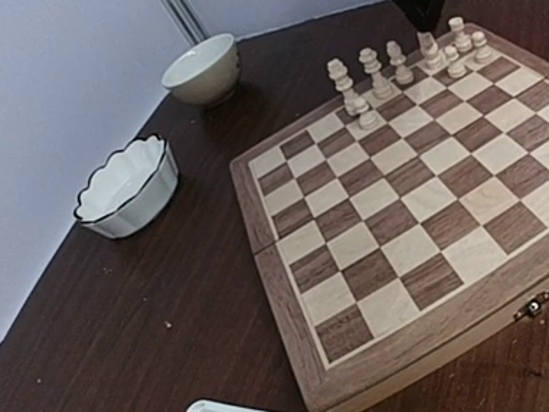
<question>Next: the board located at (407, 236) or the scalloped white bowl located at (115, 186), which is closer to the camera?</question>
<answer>the board</answer>
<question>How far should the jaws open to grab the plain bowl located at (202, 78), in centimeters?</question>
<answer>Something like 9.6cm.</answer>
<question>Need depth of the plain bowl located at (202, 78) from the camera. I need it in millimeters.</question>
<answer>586mm or so.</answer>
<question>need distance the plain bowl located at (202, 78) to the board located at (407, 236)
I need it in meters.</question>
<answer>Looks like 0.385m.</answer>
